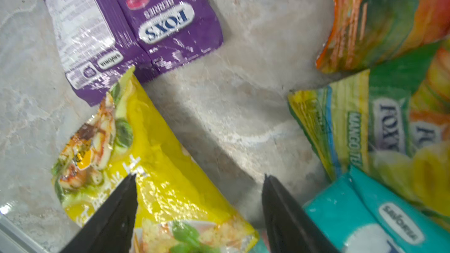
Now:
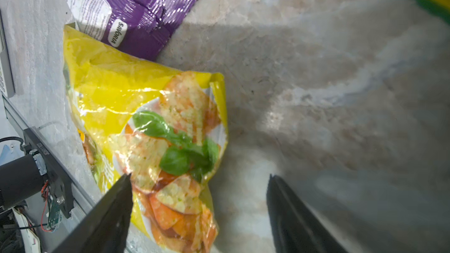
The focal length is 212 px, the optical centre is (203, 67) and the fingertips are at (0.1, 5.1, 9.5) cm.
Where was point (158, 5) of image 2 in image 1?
[156, 54]
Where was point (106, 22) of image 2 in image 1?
[104, 49]
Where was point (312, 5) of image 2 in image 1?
[253, 95]
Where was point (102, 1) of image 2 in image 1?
[107, 33]
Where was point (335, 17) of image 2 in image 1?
[262, 105]
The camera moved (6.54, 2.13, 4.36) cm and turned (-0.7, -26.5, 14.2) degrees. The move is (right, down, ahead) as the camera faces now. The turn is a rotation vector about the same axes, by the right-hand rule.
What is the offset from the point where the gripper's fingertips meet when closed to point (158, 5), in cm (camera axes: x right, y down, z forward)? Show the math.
Match in image 1: (156, 54)
Lens distortion: small
Corrected for the turn = (156, 54) rotated by (0.7, 26.5, -14.2) degrees = (253, 51)
Disparity in x = 253 − 158 = 95 px
Pixels from centre = 253 − 203 = 50 px
Depth = (focal length × move right − pixels from centre × move ahead) ÷ disparity = (212 × 6.54 − 50 × 4.36) ÷ 95 = (1386.48 − 218) ÷ 95 = 1168.48 ÷ 95 = 12.3 cm
Right of the camera ≈ -2.6 cm
Down from the camera ≈ -3.3 cm
From the fingertips = (right, down, depth) − fingertips = (-2.6, -3.3, 12.3) − (0.1, 5.1, 9.5) = (-2.7, -8.4, 2.8) cm
Would the fingertips close on that exact spot? no
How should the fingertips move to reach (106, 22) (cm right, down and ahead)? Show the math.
Match in image 1: (104, 49)
Lens distortion: small
Corrected for the turn = (104, 49) rotated by (0.7, 26.5, -14.2) degrees = (206, 59)
Disparity in x = 206 − 106 = 100 px
Pixels from centre = 206 − 203 = 3 px
Depth = (focal length × move right − pixels from centre × move ahead) ÷ disparity = (212 × 6.54 − 3 × 4.36) ÷ 100 = (1386.48 − 13.08) ÷ 100 = 1373.4 ÷ 100 = 13.7 cm
Right of the camera ≈ -6.3 cm
Down from the camera ≈ -2.7 cm
From the fingertips = (right, down, depth) − fingertips = (-6.3, -2.7, 13.7) − (0.1, 5.1, 9.5) = (-6.4, -7.8, 4.2) cm
Would the fingertips close on that exact spot? no
